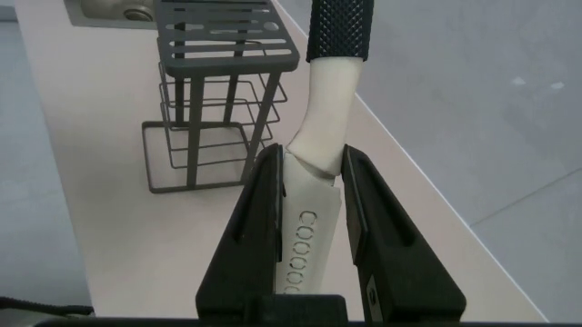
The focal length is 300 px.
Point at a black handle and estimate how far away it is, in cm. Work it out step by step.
Position in the image: (340, 27)
Edge pixels: (310, 30), (370, 30)
Span in the image = 370 - 310 = 60 px
Actual span ~ 2.2 cm
Depth = focal length * actual span / span in the image = 300 * 2.2 / 60 = 11.0 cm
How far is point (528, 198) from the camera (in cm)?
50.4
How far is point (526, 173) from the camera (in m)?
0.501
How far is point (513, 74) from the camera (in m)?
0.494
